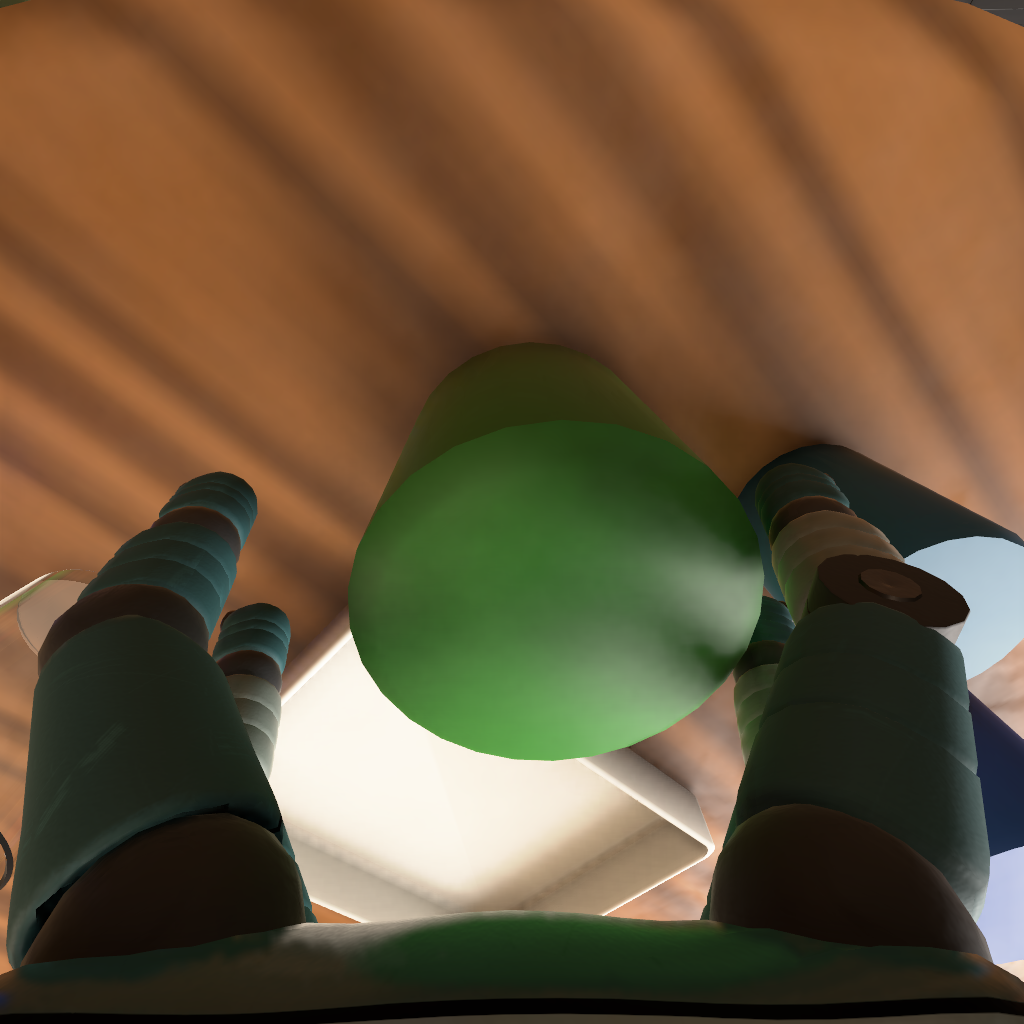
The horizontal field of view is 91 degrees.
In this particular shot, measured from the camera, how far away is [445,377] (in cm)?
17.0

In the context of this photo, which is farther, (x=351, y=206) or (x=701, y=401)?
(x=701, y=401)

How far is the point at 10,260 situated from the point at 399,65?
0.13 m

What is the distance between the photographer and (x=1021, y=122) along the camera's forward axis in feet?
0.49

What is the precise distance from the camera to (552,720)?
0.365ft

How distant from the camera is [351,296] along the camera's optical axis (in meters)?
0.16

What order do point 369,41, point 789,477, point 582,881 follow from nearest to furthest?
1. point 789,477
2. point 369,41
3. point 582,881

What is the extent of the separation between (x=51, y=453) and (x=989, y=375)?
0.34m

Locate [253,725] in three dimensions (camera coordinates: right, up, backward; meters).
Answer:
(-0.051, -0.042, -0.099)

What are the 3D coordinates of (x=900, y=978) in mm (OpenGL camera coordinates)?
(23, -27, -29)

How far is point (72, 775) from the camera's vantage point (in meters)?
0.04

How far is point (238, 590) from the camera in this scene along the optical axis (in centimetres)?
21.2

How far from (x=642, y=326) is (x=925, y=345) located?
0.330 ft

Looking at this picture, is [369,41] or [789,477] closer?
[789,477]

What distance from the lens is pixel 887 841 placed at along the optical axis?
4.0 centimetres

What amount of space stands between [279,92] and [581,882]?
1.260 feet

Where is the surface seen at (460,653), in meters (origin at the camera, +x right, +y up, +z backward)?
(-0.010, -0.029, -0.102)

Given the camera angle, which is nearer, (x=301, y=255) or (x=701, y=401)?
(x=301, y=255)

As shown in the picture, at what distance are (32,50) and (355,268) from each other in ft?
0.32

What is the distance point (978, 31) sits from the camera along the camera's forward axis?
0.473 feet

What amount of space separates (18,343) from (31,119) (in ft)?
0.22

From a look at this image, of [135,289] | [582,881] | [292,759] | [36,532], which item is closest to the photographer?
[135,289]

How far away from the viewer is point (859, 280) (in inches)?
6.54
